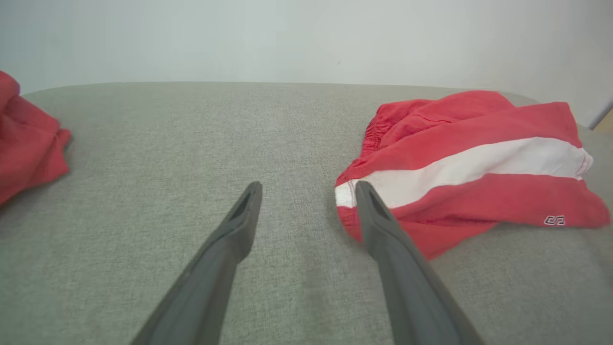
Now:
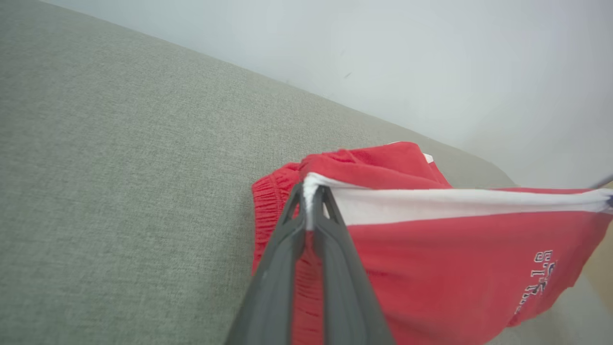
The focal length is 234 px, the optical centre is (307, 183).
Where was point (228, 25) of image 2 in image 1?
[227, 58]
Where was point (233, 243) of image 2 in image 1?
[289, 179]
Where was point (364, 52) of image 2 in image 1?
[344, 36]
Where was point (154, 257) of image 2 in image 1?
[237, 197]
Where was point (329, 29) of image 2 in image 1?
[308, 28]
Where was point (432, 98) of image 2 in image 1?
[421, 52]
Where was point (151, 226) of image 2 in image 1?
[228, 181]
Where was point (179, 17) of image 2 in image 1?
[188, 67]
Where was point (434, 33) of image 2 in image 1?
out of view
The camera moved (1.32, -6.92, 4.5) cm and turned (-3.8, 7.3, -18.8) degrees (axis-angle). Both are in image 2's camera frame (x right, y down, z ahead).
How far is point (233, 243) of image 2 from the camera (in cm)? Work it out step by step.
Same point in image 1: (289, 179)
Lens distortion: small
With the camera's turn undone = (289, 179) rotated by (3.8, -7.3, 18.8) degrees = (264, 153)
Disparity in y = 153 − 243 = -90 px
Pixels from centre = 153 − 183 = -30 px
Depth = (focal length × move down − pixels from centre × move ahead) / disparity = (234 × (-6.92) − (-30) × 4.5) / (-90) = (-1619.28 − (-135)) / (-90) = -1484.28 / (-90) = 16.5 cm
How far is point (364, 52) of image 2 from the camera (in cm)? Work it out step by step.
Same point in image 1: (344, 36)
Lens distortion: small
With the camera's turn undone = (344, 36) rotated by (3.8, -7.3, 18.8) degrees = (364, 33)
Disparity in y = 33 − 52 = -19 px
Pixels from centre = 33 − 183 = -150 px
Depth = (focal length × move down − pixels from centre × move ahead) / disparity = (234 × (-6.92) − (-150) × 4.5) / (-19) = (-1619.28 − (-675)) / (-19) = -944.28 / (-19) = 49.7 cm
